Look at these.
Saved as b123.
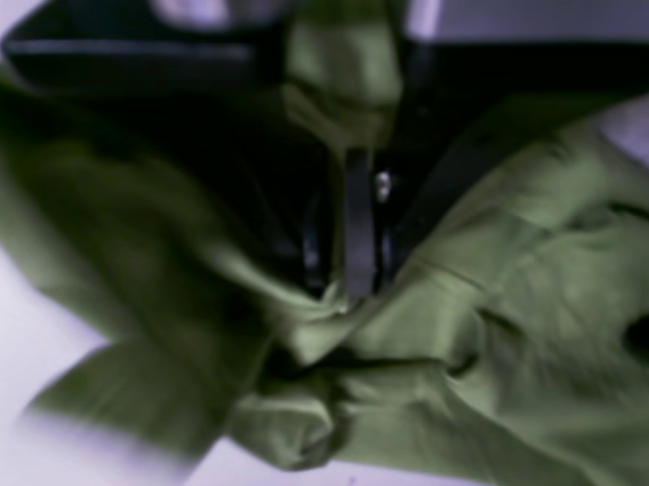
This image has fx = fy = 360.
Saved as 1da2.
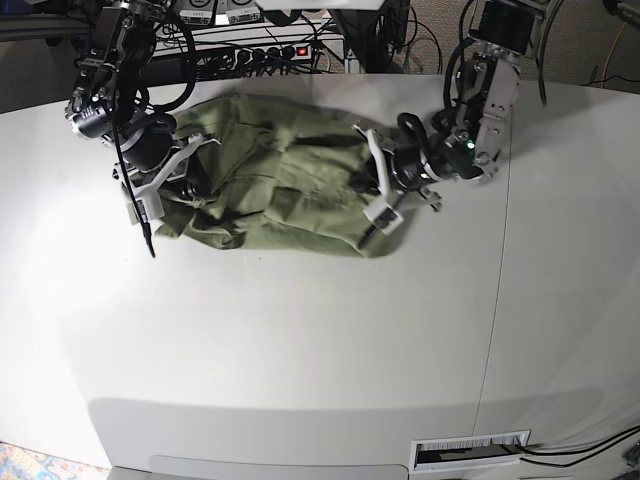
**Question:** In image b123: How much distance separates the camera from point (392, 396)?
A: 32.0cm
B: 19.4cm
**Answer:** B

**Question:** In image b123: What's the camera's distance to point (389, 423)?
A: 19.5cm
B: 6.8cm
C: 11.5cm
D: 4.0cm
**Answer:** A

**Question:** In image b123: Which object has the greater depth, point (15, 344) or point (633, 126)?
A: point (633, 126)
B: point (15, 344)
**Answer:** A

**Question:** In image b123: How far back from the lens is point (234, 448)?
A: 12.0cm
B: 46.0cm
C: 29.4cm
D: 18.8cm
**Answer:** D

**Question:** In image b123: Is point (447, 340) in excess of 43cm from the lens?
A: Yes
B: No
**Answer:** B

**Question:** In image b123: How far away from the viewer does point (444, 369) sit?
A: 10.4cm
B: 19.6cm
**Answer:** B

